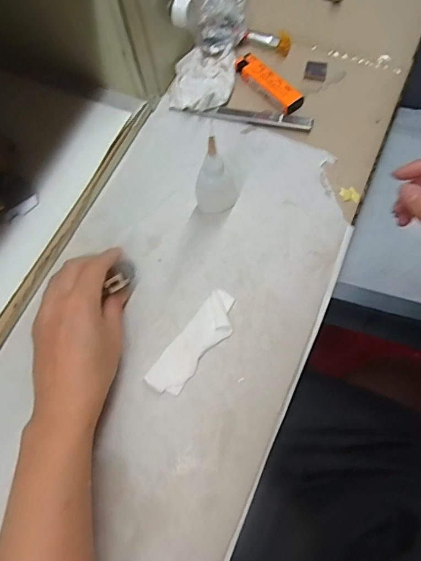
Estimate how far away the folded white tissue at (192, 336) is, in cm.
32.7
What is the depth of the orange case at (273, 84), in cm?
41.1
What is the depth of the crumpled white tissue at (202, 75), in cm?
41.6
